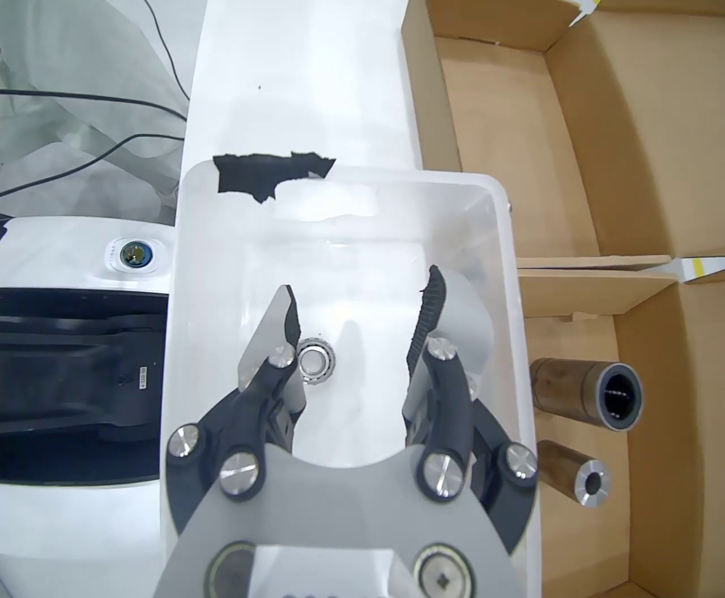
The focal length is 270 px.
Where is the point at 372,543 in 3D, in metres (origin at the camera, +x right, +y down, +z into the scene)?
(0.003, 0.047, 0.047)

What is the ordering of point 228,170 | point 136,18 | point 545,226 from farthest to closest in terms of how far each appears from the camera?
point 136,18 > point 545,226 > point 228,170

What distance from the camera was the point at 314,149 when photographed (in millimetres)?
265

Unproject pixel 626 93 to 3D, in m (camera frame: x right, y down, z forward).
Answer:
(0.286, -0.204, 0.252)

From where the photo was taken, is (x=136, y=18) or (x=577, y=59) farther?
(x=136, y=18)

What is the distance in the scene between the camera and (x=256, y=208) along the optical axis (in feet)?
0.638

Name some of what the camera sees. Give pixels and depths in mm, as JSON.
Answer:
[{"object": "translucent white plastic bin", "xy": [501, 226], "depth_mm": 169}]

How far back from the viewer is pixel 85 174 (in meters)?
0.753

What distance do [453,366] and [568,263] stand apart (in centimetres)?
18.9

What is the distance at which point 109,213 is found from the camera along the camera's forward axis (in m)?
0.746

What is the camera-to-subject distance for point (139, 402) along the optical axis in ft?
1.558

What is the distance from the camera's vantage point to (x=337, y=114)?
276mm

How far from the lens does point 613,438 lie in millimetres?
249

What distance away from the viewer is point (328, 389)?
0.226m

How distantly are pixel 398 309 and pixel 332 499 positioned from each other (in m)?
0.200

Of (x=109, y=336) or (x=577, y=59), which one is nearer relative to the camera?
(x=577, y=59)

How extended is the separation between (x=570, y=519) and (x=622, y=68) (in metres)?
0.466

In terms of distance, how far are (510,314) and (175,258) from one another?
0.191 metres
